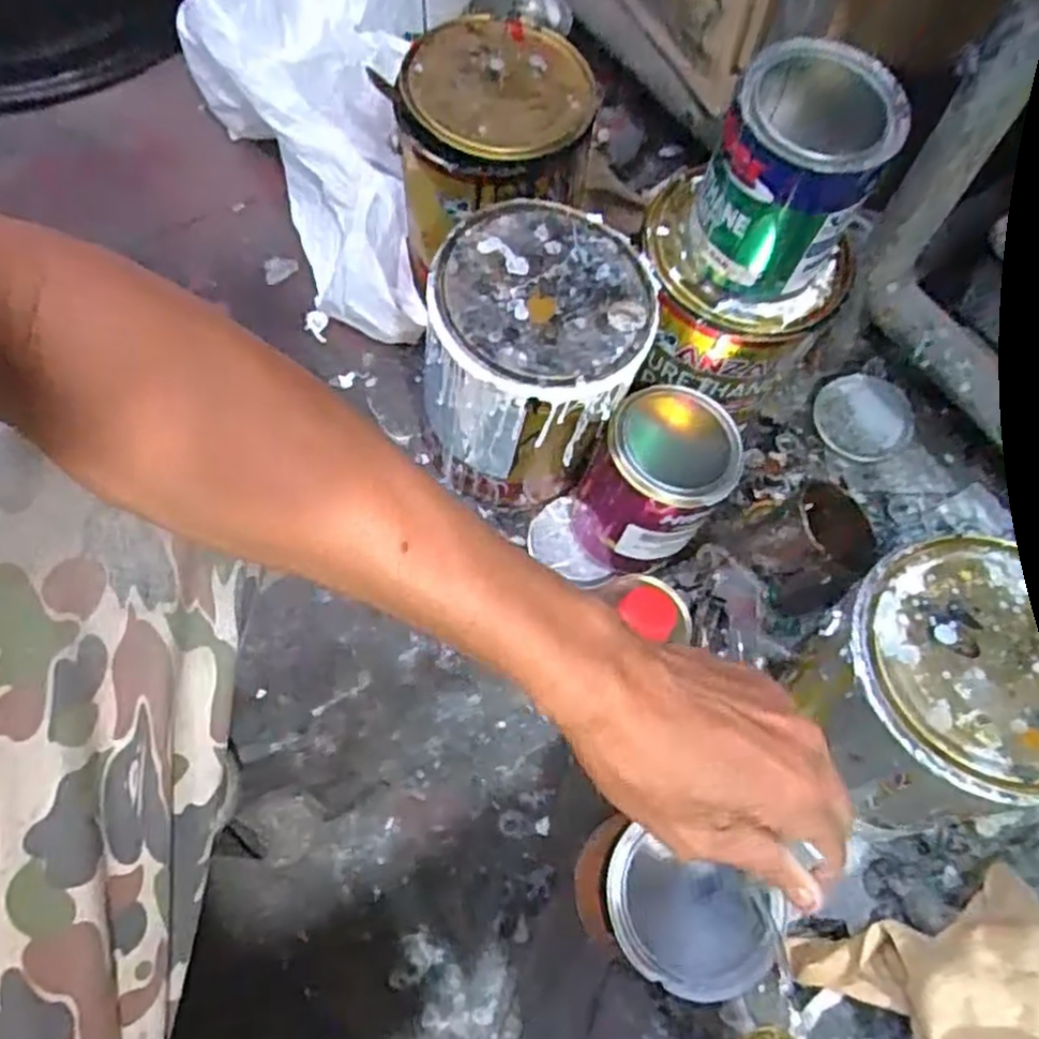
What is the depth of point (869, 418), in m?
0.76
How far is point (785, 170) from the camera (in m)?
0.48
